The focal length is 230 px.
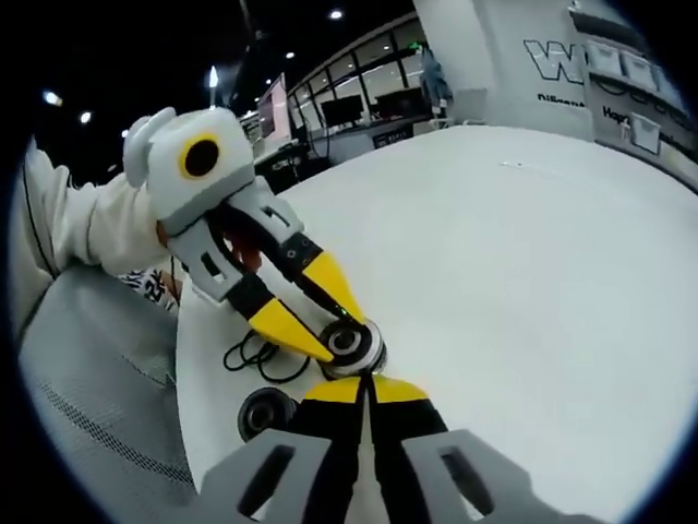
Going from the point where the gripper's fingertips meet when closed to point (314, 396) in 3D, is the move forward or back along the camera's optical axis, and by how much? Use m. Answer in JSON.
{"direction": "back", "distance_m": 0.046}

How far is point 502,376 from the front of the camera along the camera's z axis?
9.8cm

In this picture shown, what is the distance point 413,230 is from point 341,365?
0.164 m

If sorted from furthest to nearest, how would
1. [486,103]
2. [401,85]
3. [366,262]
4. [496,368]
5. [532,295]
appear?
[401,85] > [486,103] > [366,262] > [532,295] > [496,368]

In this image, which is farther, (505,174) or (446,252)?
(505,174)

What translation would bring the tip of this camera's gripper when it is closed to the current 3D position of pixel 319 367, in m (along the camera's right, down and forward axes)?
(-0.031, 0.004, 0.017)

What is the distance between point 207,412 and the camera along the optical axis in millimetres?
127

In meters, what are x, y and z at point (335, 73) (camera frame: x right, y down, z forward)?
(-0.476, -3.878, 3.371)

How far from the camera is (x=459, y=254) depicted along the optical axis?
0.186 m

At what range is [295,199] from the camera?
18.80 inches

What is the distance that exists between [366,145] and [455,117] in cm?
100.0

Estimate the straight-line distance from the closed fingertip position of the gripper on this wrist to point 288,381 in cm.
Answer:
5.6

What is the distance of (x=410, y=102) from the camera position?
1998 mm

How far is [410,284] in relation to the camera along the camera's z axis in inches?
6.99

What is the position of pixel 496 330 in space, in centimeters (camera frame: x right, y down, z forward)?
(8.5, 3.8, 12.1)

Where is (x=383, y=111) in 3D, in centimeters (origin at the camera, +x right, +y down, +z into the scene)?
(29.0, -187.9, 230.8)

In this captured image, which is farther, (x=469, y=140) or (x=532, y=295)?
(x=469, y=140)

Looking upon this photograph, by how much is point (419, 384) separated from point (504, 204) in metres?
0.229

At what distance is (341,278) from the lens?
13.5 cm

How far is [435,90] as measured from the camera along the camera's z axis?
171.8 cm

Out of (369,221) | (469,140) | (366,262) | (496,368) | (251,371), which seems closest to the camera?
(496,368)

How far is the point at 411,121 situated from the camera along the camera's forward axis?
1.937 m

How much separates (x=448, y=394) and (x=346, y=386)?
0.187 feet

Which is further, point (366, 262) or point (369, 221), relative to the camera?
point (369, 221)

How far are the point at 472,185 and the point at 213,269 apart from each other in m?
0.330

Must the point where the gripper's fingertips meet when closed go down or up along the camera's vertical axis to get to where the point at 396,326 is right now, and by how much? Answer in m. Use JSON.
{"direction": "up", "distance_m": 0.023}

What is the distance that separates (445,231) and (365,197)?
0.565ft
